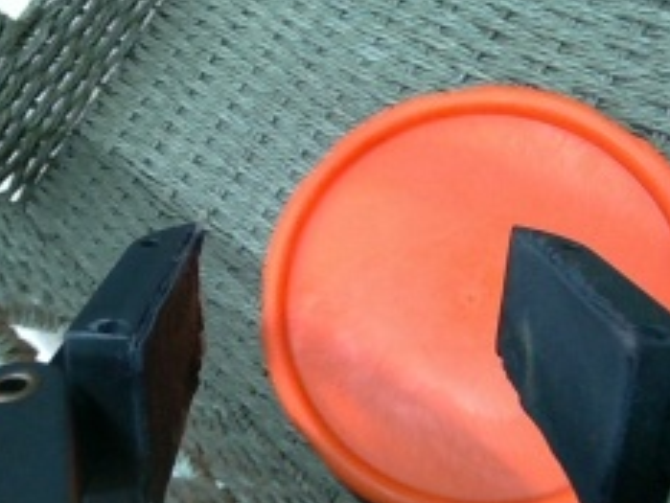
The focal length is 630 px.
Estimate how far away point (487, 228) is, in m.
0.217
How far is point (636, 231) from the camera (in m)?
0.196
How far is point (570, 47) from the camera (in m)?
0.241
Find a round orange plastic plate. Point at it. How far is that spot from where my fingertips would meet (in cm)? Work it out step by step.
Where the fingertips would meet: pixel (339, 260), depth ~ 11.2 cm
Round orange plastic plate: pixel (478, 159), depth ~ 22.5 cm
Forward = object depth - fingertip depth = 22.5 - 11.2 = 11.3 cm
Right of the fingertips ~ 5.9 cm
Down from the fingertips ~ -3.0 cm
Straight-line distance = sqrt(forward**2 + right**2 + down**2) = sqrt(11.3**2 + 5.9**2 + (-3.0)**2) = 13.1 cm
